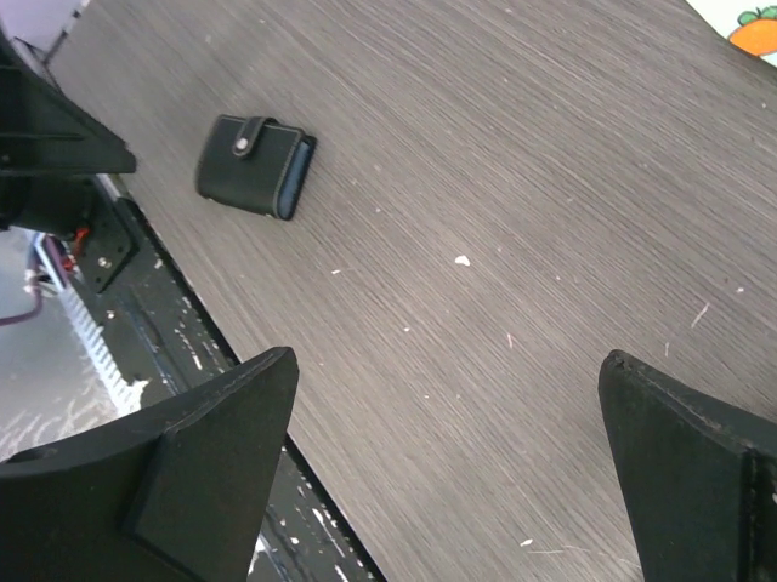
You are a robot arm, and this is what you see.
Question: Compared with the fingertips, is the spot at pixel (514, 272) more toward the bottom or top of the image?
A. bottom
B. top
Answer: B. top

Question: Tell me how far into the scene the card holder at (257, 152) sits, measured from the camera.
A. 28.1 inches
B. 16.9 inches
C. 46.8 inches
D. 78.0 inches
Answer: B. 16.9 inches

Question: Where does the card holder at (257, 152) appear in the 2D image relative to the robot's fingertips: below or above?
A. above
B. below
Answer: A. above

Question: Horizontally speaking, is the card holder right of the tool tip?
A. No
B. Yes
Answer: A. No

